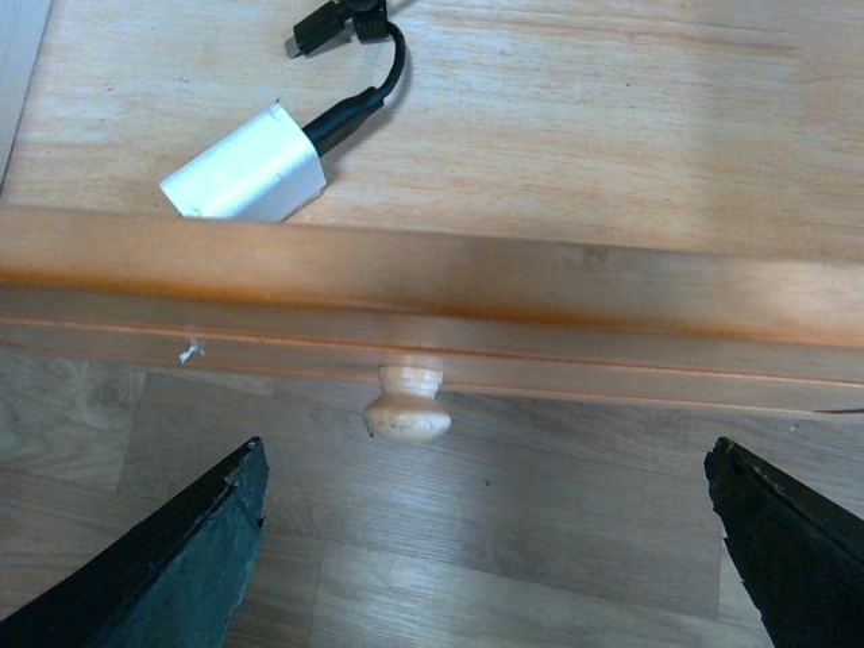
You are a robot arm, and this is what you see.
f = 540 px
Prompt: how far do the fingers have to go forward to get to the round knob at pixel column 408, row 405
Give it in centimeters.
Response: 4 cm

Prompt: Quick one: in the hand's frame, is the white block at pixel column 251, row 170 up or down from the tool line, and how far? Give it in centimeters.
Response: 3 cm up

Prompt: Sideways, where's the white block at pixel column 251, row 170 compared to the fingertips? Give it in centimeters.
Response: 6 cm left

